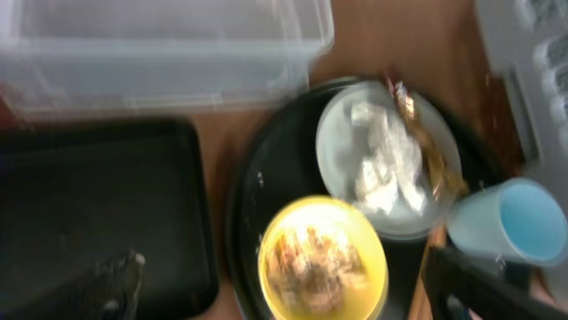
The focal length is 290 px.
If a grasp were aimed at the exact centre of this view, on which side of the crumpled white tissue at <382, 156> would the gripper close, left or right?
Left
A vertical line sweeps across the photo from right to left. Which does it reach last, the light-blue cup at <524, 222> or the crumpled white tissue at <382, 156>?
The crumpled white tissue
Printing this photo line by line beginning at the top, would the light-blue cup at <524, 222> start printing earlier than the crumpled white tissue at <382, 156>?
No
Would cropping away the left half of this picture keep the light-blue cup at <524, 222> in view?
Yes
